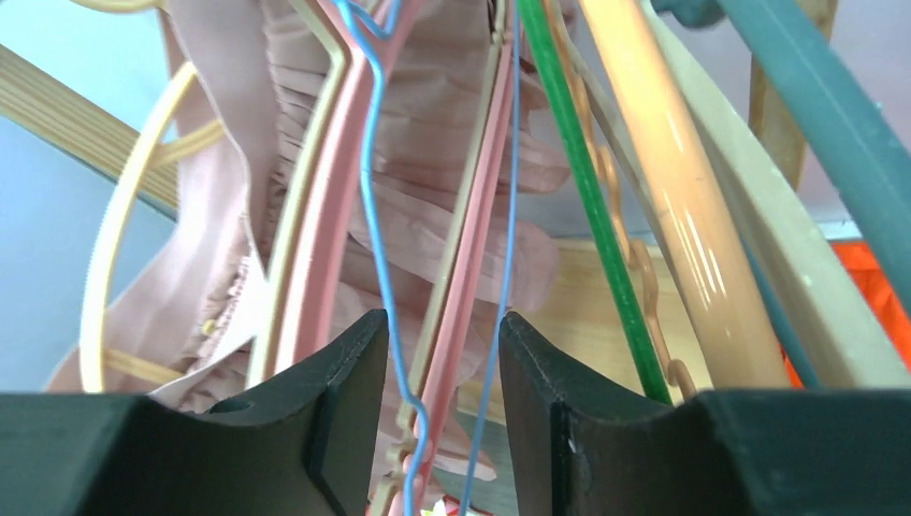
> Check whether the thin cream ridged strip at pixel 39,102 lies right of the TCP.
no
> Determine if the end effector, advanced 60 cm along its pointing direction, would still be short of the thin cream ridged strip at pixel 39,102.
no
